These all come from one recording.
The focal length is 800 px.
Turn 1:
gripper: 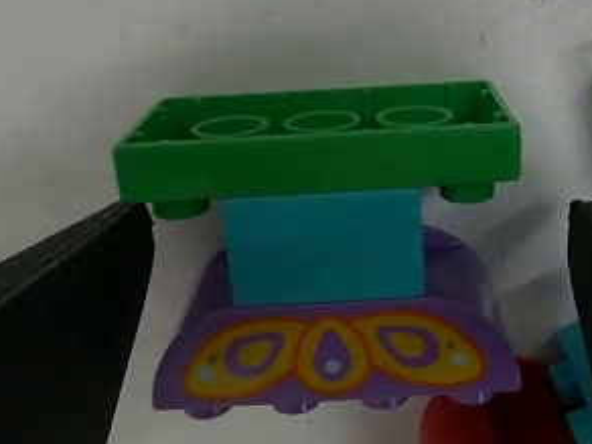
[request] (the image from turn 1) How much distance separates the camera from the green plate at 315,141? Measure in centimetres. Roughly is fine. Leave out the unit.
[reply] 12
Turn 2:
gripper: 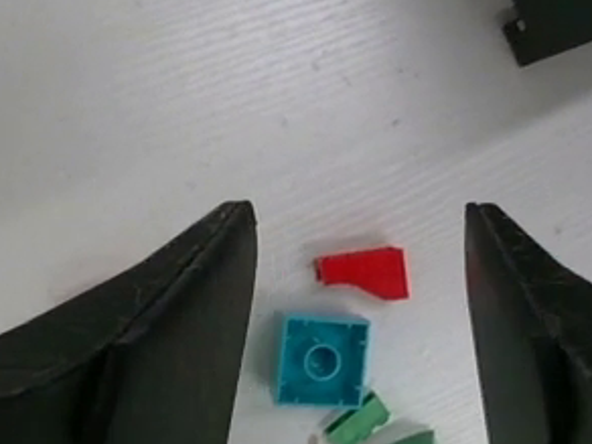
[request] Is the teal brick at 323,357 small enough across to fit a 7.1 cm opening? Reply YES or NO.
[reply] YES
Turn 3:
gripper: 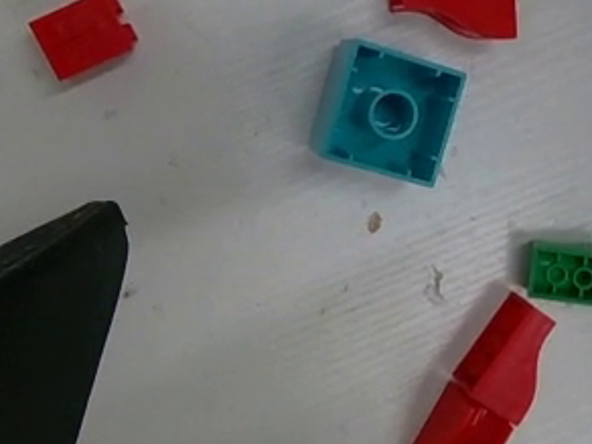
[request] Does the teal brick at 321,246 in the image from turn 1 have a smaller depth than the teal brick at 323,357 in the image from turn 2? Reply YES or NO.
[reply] YES
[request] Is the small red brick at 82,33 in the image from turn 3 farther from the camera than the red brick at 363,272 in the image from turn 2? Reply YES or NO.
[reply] NO
